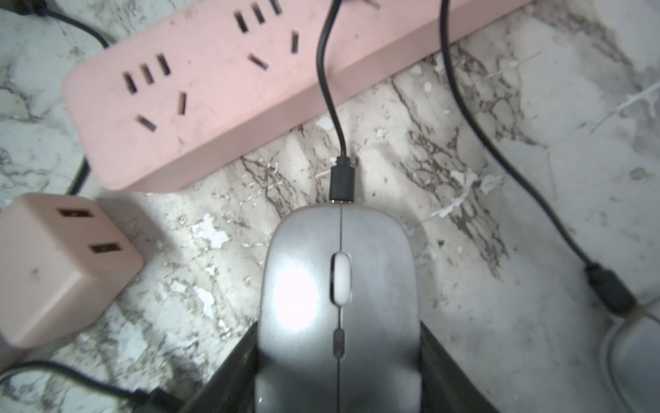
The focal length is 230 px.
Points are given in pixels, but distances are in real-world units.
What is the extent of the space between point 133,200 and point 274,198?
0.210 feet

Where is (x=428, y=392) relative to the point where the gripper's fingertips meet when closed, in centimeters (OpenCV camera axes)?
(3.1, 0.6, -2.0)

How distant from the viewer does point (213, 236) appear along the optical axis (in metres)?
0.102

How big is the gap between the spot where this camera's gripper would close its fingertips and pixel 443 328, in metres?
0.048

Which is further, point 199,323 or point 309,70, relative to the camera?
point 199,323

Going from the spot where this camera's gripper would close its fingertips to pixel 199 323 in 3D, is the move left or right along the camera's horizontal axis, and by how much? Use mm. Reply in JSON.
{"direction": "left", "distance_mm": 58}

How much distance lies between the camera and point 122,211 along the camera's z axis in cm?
10.3

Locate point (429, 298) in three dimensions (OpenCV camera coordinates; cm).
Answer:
(4.2, 3.8, 10.0)

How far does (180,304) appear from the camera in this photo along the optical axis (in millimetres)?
101

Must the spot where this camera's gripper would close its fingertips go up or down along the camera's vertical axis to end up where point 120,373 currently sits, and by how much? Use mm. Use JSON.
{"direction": "down", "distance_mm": 18}

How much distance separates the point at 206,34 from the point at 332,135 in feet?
0.181

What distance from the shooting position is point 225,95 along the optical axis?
3.02 inches

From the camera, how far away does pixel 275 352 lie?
0.240 ft

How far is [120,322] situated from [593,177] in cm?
21.6

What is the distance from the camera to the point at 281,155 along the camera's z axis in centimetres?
10.3

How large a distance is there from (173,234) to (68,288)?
0.112ft

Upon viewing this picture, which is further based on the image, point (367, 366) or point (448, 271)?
point (448, 271)

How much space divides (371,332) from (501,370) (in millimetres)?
69

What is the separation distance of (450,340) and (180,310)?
0.385ft

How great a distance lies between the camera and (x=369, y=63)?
8.2 cm

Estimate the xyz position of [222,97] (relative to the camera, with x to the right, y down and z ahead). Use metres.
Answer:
(-0.036, -0.033, 0.077)

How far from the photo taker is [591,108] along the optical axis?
10.3 cm

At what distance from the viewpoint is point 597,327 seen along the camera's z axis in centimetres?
9.8

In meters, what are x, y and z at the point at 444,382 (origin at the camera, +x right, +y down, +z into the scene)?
(0.032, 0.048, 0.066)
